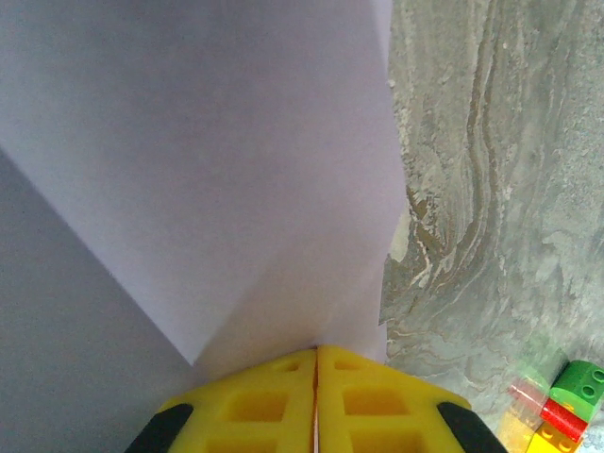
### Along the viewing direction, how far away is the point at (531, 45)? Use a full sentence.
The z-distance from the camera to the point at (531, 45) is 96 millimetres.

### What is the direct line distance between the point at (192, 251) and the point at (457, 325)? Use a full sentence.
distance from the point at (192, 251) to the point at (457, 325) is roughly 114 millimetres

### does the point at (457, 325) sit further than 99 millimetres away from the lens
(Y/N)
Y

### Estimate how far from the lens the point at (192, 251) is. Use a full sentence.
The distance between the camera and the point at (192, 251) comes out to 61 millimetres.

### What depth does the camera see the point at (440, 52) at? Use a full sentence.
Judging by eye, the point at (440, 52) is 77 millimetres from the camera.

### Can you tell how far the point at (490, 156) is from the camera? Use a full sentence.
Relative to the camera, the point at (490, 156) sits at a depth of 105 millimetres.

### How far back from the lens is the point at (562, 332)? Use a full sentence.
The estimated depth of the point at (562, 332) from the camera is 260 millimetres.

